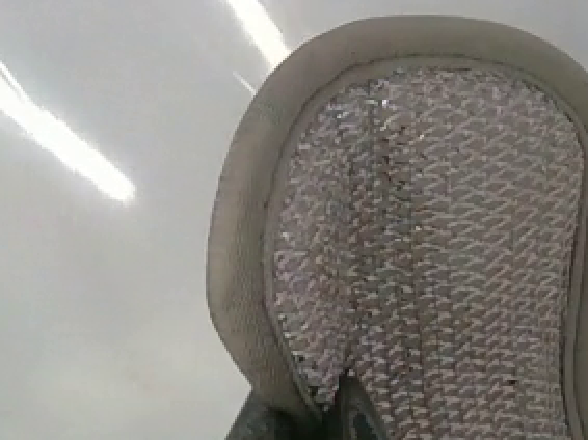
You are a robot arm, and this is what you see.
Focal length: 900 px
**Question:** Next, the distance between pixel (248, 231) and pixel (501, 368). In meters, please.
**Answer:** Just about 0.04 m.

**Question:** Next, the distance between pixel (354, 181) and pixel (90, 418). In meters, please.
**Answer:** Just about 0.20 m.

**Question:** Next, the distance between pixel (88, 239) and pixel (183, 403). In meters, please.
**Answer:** Just about 0.06 m.

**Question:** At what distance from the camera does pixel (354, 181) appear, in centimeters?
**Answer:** Depth: 12 cm.

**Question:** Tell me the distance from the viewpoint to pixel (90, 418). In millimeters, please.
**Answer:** Around 296 mm.

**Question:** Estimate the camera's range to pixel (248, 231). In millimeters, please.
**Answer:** Somewhere near 122 mm.

